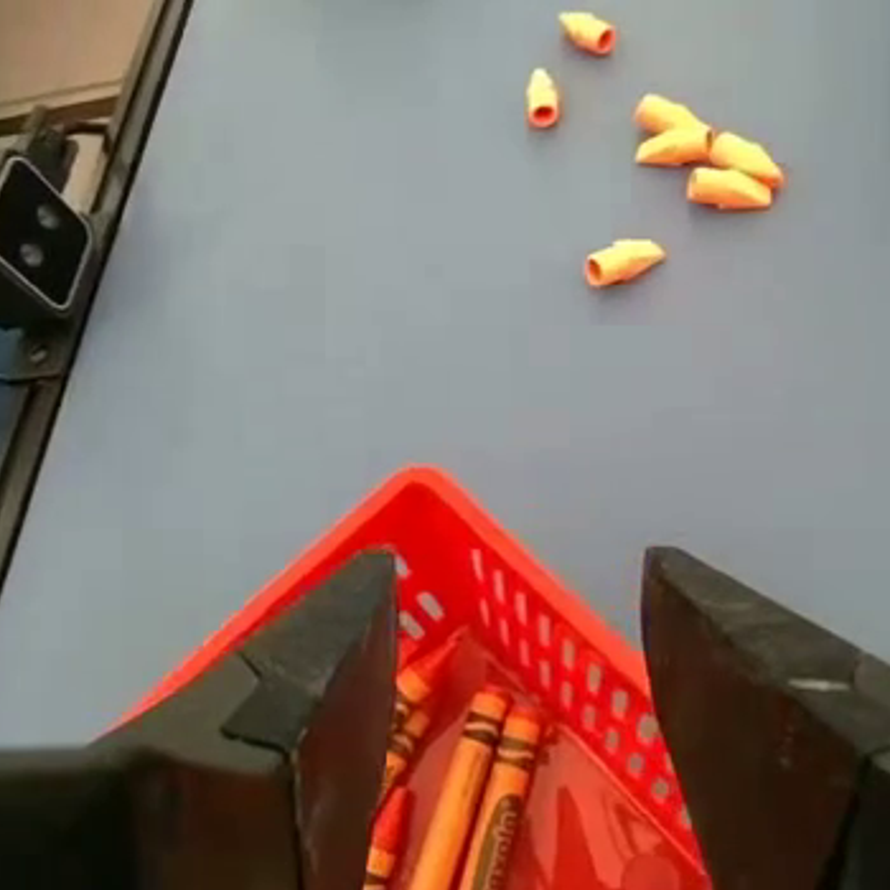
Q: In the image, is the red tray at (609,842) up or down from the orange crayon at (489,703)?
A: down
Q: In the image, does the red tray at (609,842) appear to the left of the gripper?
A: no
